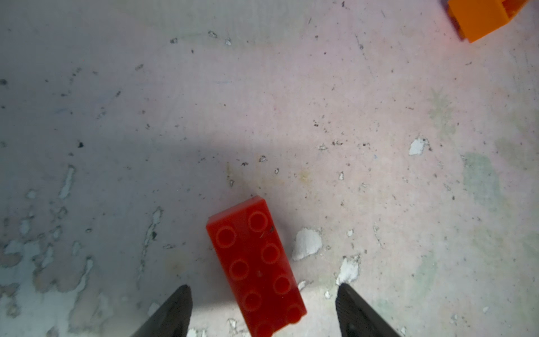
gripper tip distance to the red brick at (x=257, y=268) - 1 centimeter
